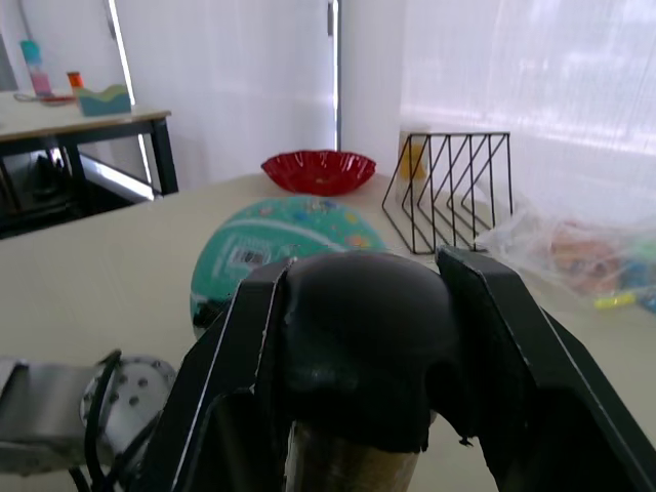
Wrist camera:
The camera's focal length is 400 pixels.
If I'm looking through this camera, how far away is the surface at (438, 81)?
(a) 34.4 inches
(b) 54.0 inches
(a)

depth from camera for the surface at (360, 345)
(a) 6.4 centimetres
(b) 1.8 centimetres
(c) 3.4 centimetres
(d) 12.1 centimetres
(a)

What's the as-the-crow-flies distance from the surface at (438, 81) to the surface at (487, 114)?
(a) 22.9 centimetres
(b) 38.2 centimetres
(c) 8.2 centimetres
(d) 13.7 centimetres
(d)

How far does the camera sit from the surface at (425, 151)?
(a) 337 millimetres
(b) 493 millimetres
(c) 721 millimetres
(c)

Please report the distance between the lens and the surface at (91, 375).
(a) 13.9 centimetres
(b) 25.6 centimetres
(b)

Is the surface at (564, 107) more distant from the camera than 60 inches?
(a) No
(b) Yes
(a)

